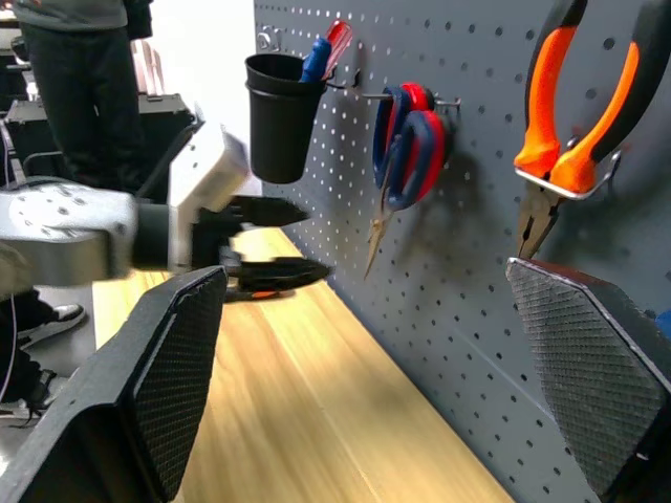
measured depth of point (419, 103): 30.4 centimetres
true distance point (419, 103) to point (291, 124): 15.1 centimetres
camera-to-point (396, 263) distance: 43.2 centimetres
range point (540, 173) to point (461, 34): 13.5 centimetres
point (655, 219) depth (from camera): 20.5 centimetres
point (482, 406) / point (396, 263) distance: 15.6 centimetres
